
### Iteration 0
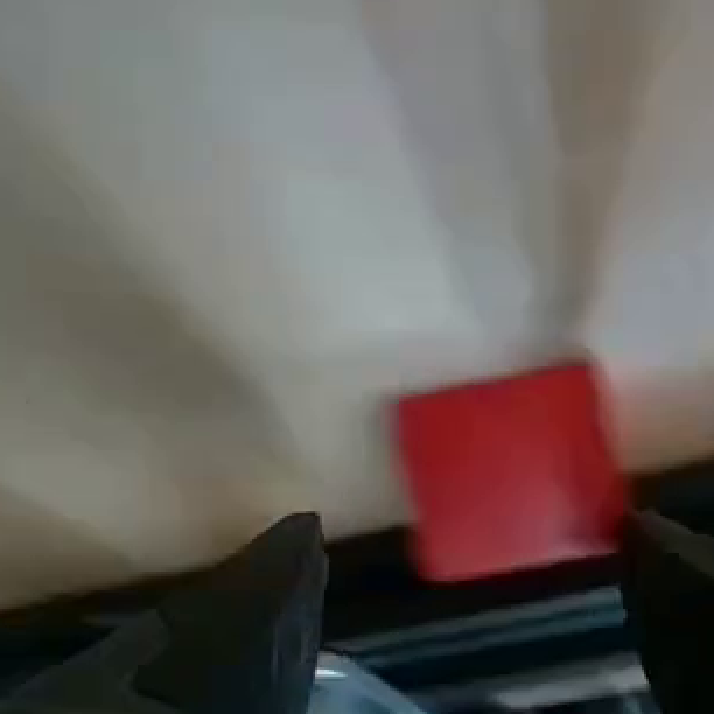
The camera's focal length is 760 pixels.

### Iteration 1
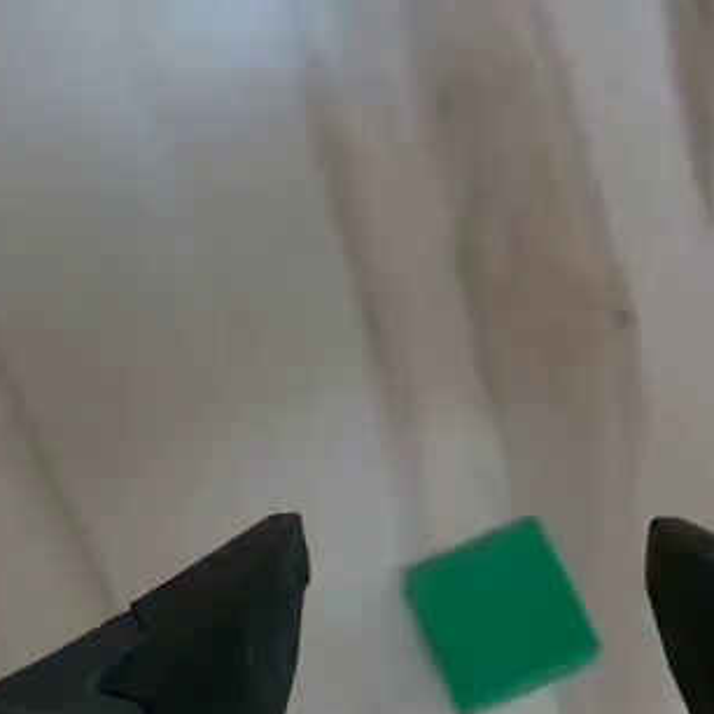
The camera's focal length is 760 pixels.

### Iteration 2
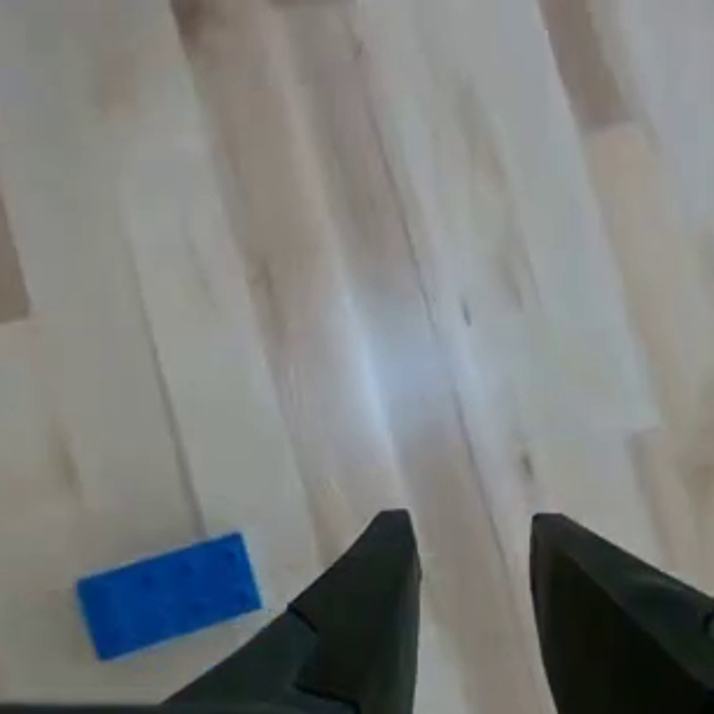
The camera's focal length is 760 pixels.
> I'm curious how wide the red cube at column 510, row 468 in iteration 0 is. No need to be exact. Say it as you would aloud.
Three centimetres.
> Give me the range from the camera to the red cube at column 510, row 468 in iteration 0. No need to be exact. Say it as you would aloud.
Eleven centimetres.
